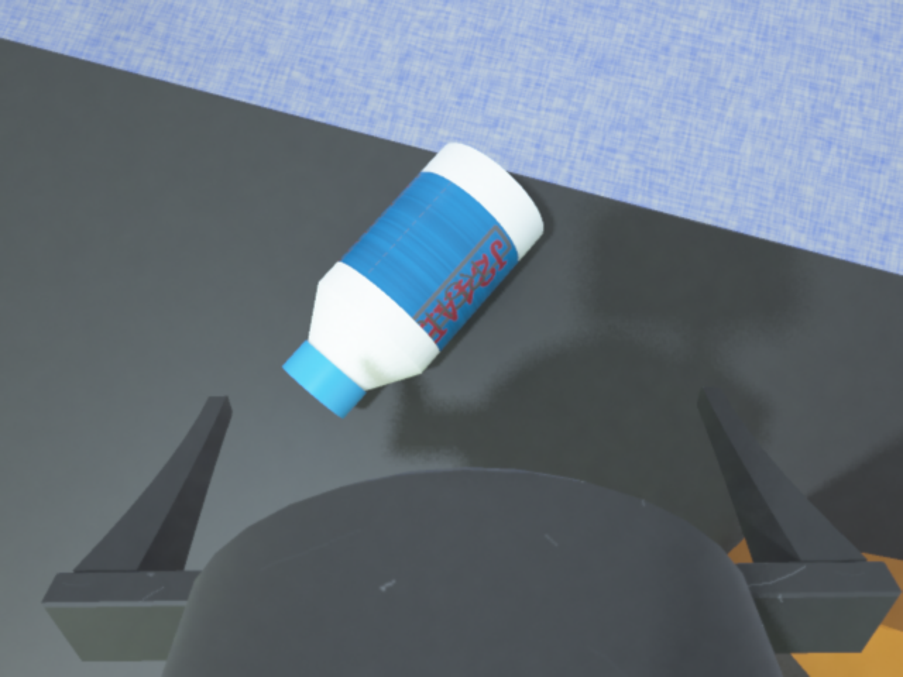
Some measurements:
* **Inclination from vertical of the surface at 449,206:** 86 deg
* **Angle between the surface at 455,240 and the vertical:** 73 deg
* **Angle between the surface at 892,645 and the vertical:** 0 deg
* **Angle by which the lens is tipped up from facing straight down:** 12 deg
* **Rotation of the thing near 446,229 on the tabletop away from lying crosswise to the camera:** 50 deg
